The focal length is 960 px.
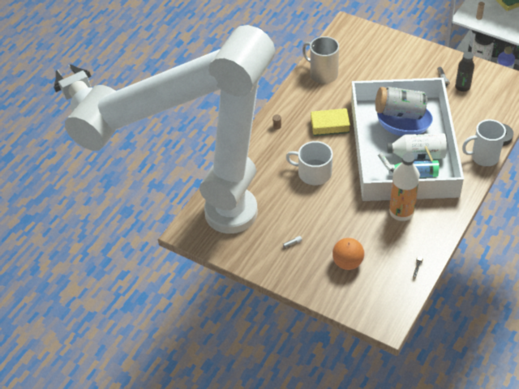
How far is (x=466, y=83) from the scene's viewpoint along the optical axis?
278.3cm

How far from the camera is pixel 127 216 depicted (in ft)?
11.731

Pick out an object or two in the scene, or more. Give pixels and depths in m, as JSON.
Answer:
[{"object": "bottle", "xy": [419, 145], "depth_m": 2.591}, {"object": "sponge", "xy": [330, 121], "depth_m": 2.702}]

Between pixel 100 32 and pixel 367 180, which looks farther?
pixel 100 32

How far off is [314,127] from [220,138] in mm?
490

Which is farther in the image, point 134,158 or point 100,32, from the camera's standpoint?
point 100,32

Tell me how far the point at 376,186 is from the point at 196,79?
650 millimetres

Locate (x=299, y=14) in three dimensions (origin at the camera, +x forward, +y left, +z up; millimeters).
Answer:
(4275, -179, 799)

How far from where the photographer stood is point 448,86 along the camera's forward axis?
2824 mm

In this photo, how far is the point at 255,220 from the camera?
2.531 meters

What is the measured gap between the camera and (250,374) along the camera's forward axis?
313.3 cm

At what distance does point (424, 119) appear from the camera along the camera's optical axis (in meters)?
2.706

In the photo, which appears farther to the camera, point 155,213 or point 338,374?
point 155,213

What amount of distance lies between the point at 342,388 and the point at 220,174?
1.050 meters

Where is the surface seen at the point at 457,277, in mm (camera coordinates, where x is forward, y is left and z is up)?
(3347, -690, -289)

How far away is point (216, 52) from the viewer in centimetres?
209.1

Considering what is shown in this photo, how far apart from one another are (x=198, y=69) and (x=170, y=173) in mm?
1635

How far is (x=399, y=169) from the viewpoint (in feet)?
7.862
